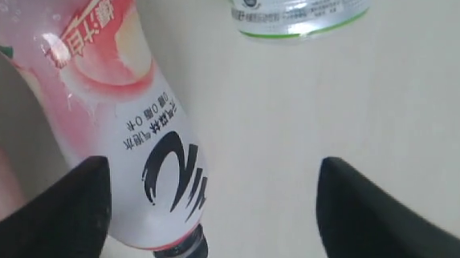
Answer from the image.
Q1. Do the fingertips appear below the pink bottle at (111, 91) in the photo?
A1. yes

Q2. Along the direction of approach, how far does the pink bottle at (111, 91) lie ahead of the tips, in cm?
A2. roughly 5.3 cm

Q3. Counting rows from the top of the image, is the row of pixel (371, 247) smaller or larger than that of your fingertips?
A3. larger

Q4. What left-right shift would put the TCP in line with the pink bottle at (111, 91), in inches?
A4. 1.7 in to the left

